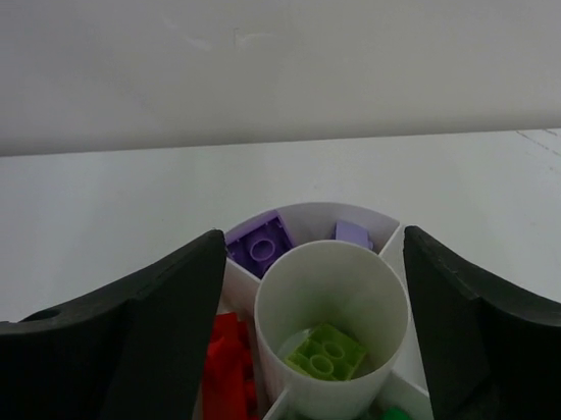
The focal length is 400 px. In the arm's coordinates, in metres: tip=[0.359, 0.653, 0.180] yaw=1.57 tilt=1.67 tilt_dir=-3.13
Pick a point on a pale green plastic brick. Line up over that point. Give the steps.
Pale green plastic brick: pixel (329, 356)
Spot straight below the gripper: (299, 338)
Error right in the picture ≈ 0.015 m
Error up in the picture ≈ -0.010 m
Picture right, in the arm's axes = (cos(yaw), sin(yaw)) = (cos(1.57), sin(1.57)) = (0.001, 1.000)
Picture up, in the arm's axes = (-sin(yaw), cos(yaw)) = (-1.000, 0.001)
Move = error right * picture right + error up * picture up = 0.015 * (0.001, 1.000) + (-0.010) * (-1.000, 0.001) = (0.010, 0.015) m
Goal = tip + move = (0.359, 0.653) + (0.010, 0.015) = (0.369, 0.668) m
Distance to move = sqrt(0.010^2 + 0.015^2) = 0.018 m
Lined up already (within 0.02 m)? 0.018 < 0.02, so yes
